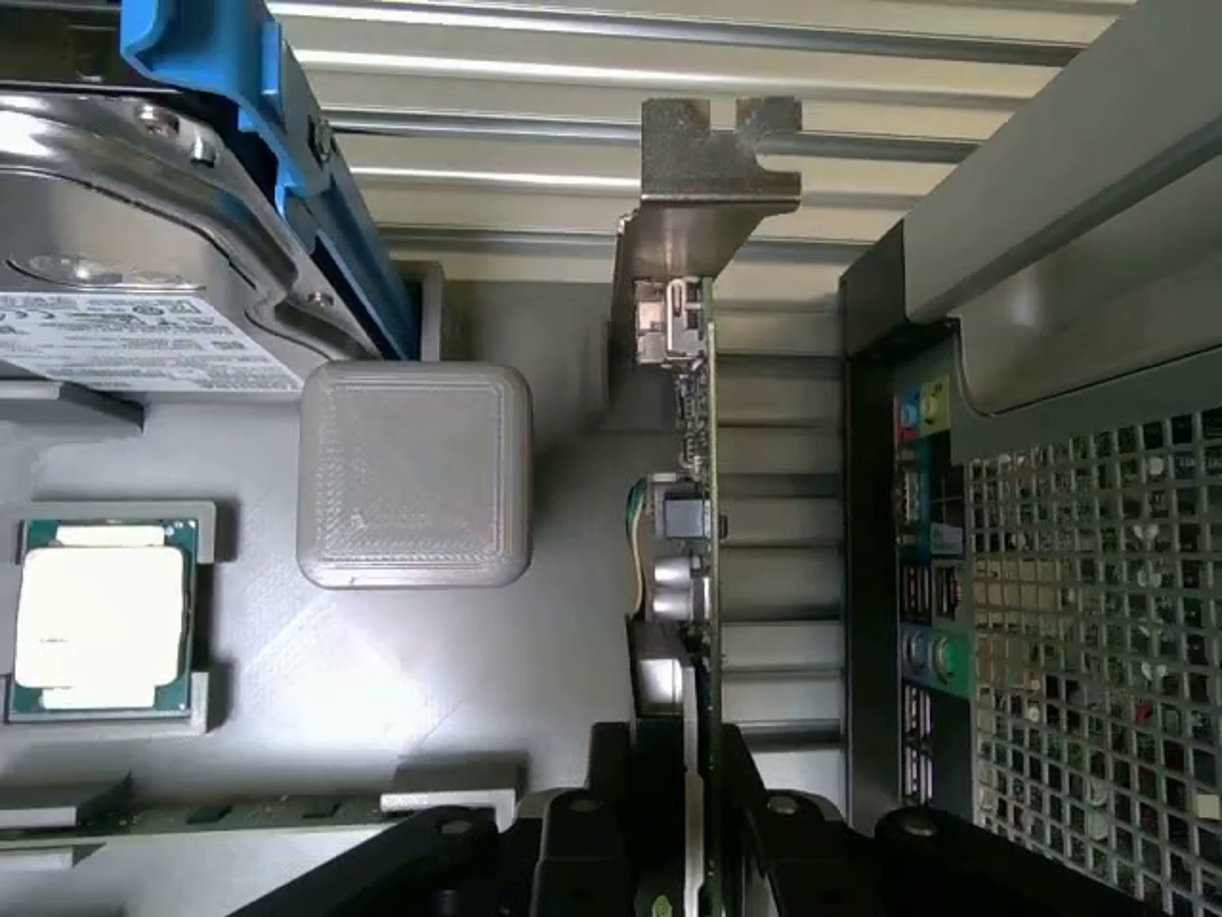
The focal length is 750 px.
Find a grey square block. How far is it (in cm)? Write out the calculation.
Position in the image: (417, 476)
Endpoints: (298, 473), (531, 478)
Size in the image = √((531 - 298)² + (478 - 473)²) = 233 px
True size ≈ 2.8 cm
Depth = focal length · true size / size in the image = 750 · 2.8 / 233 = 9.0 cm
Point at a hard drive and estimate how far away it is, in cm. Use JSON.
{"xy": [115, 251], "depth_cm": 11.4}
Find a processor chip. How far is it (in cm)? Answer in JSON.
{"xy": [105, 619], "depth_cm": 20.2}
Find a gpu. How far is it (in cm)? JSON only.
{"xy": [688, 518], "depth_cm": 13.1}
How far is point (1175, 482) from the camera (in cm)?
12.8
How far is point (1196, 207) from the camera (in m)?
0.120
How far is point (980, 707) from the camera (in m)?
0.183
